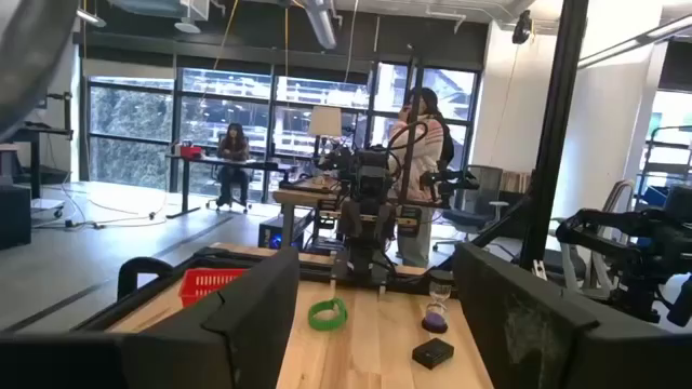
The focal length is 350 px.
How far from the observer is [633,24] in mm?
3136

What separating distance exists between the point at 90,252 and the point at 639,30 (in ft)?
17.298

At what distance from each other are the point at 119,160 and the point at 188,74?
1.594 m

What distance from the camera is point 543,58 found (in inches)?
156.69

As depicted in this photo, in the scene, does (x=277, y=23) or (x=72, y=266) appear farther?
(x=277, y=23)

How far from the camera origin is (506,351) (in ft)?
0.257

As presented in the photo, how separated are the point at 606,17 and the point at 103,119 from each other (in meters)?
6.110

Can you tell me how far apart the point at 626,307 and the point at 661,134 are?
3.769 m

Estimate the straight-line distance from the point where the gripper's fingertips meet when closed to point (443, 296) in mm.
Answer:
553

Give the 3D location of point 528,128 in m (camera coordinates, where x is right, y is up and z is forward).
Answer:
(2.128, 0.826, 4.119)

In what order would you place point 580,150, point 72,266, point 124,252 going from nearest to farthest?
point 72,266 < point 124,252 < point 580,150

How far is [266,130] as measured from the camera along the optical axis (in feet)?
15.106

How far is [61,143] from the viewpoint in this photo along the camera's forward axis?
462.4 cm

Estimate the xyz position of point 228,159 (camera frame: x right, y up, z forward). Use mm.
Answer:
(-1489, 478, 4354)

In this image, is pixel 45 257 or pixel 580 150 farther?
pixel 580 150

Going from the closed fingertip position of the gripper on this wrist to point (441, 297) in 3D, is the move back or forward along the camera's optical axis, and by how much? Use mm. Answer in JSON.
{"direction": "forward", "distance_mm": 509}

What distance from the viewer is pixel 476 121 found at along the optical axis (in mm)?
4168

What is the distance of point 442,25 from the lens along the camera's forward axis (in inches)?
165.00

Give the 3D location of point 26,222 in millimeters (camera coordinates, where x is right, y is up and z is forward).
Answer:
(-2834, -214, 3050)

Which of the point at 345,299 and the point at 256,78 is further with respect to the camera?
the point at 256,78

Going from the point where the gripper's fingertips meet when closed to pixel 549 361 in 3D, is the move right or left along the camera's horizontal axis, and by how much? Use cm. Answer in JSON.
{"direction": "right", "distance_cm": 2.7}

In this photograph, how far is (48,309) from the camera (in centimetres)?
210.4

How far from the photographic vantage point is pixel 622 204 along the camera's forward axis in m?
2.224

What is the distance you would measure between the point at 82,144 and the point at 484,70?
5.426m

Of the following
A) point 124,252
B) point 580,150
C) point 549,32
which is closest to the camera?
point 124,252

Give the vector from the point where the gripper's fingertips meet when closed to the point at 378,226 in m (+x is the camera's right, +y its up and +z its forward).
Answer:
(0.042, -0.030, 0.489)

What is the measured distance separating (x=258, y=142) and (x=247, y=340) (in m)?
4.778
